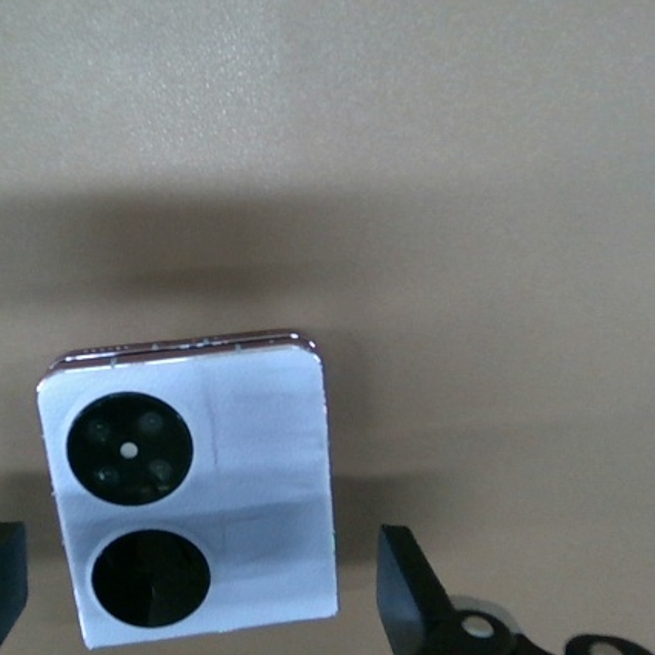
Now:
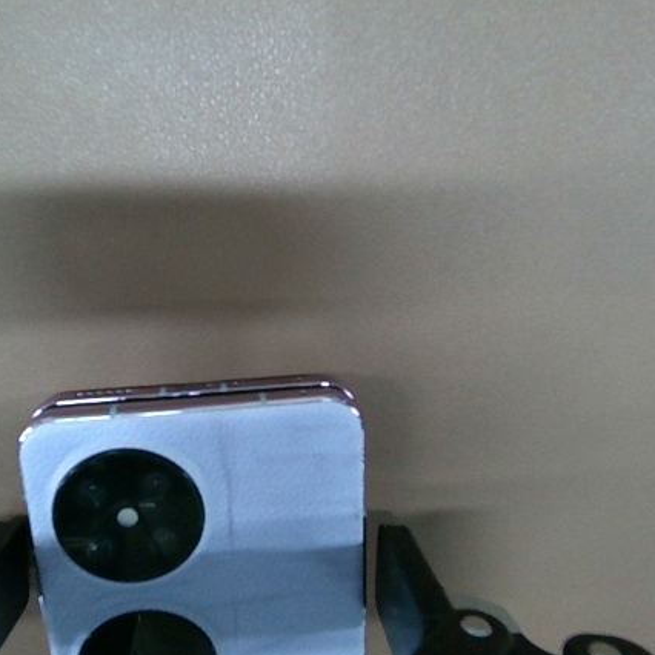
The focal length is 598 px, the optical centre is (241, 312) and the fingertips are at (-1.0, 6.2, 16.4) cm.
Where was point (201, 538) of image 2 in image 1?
[191, 467]
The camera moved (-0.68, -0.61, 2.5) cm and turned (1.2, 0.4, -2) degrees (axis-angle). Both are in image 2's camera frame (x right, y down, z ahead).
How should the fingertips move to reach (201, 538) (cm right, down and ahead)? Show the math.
Same point in image 1: (191, 467)
Lens distortion: small
With the camera's turn undone = (191, 467) rotated by (-1.2, -0.4, 2) degrees = (181, 479)
Disparity in y = 479 − 538 = -59 px
Pixels from centre = 479 − 312 = 167 px
Depth = (focal length × move down − pixels from centre × move ahead) ÷ disparity = (598 × (-0.61) − 167 × 2.5) ÷ (-59) = (-364.78 − 417.5) ÷ (-59) = -782.28 ÷ (-59) = 13.3 cm
Right of the camera = (x − centre x) × depth ÷ focal length = (201 − 241) × 13.3 ÷ 598 = -0.9 cm
Down from the camera = (y − centre y) × depth ÷ focal length = (538 − 312) × 13.3 ÷ 598 = 5.0 cm
From the fingertips = (right, down, depth) − fingertips = (-0.9, 5.0, 13.3) − (-1.0, 6.2, 16.4) = (0.1, -1.2, -3.1) cm
Would closing now pinch that exact spot? maybe
